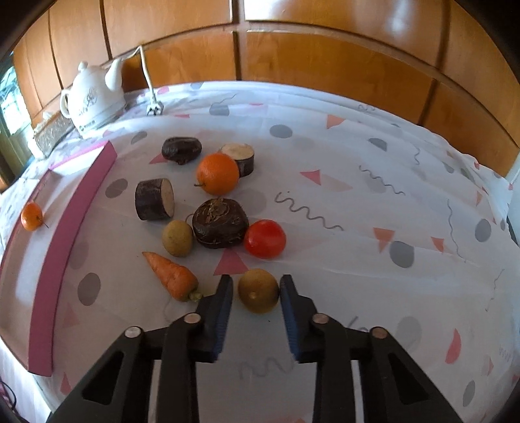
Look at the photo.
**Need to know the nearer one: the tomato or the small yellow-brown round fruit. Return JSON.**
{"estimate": "small yellow-brown round fruit"}

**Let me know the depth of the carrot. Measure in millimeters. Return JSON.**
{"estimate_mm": 120}

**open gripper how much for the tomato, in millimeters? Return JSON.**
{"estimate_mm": 29}

